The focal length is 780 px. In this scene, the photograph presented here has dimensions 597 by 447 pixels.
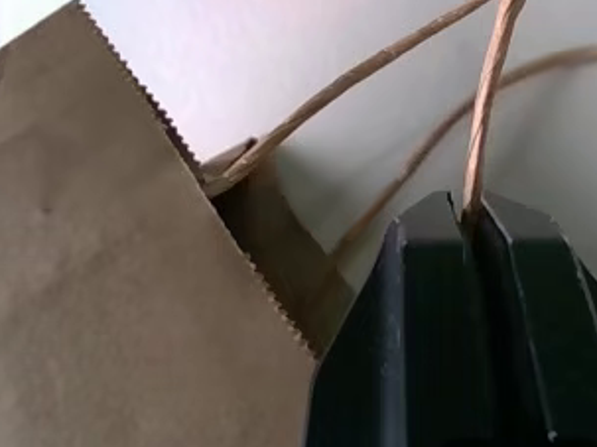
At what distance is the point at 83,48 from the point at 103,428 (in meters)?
0.07

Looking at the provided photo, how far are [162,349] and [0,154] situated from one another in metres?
0.05

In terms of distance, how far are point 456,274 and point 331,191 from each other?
11.5 cm

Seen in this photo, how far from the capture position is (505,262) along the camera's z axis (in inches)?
2.96

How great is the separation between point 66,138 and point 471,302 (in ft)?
0.28

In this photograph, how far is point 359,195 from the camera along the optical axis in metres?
0.18

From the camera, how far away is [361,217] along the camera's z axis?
17.8cm

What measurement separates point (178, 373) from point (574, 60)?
0.10 m

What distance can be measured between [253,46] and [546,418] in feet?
0.61

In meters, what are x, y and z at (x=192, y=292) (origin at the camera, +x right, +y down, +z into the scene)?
(-0.015, 0.010, 0.114)

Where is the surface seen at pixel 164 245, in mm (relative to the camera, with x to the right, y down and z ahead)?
(-19, 3, 119)

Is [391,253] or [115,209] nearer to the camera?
[391,253]

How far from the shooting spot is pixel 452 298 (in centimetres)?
7.0

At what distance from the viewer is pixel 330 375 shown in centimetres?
6.9

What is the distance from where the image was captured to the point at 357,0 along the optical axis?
8.24 inches

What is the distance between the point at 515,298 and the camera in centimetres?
7.1

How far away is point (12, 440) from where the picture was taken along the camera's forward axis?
0.12 meters

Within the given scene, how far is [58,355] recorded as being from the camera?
0.12 metres

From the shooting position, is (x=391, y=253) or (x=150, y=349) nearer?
(x=391, y=253)

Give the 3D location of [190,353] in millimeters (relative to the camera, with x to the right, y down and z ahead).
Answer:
(-14, 18, 109)
